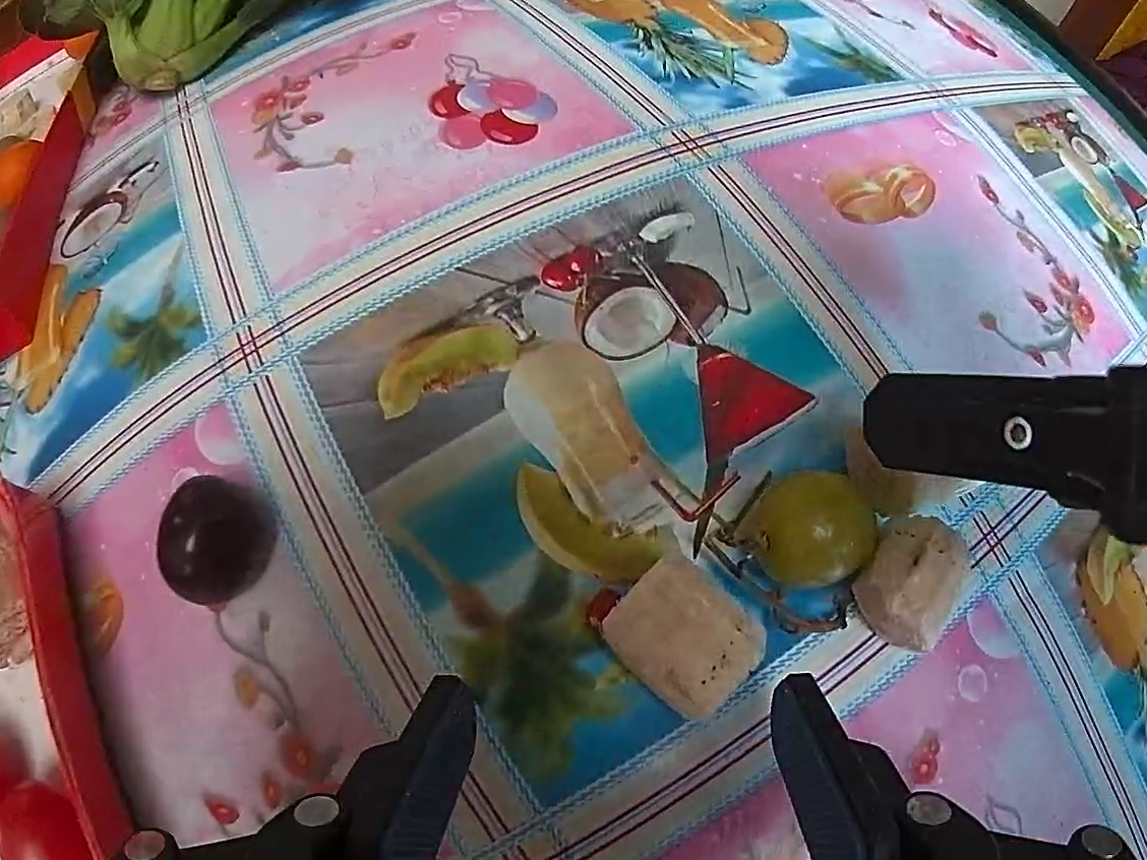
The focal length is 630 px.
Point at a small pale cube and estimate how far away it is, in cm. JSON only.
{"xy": [678, 630], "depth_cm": 11.5}
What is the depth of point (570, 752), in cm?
12.8
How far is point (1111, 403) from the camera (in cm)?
6.8
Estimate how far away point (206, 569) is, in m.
0.111
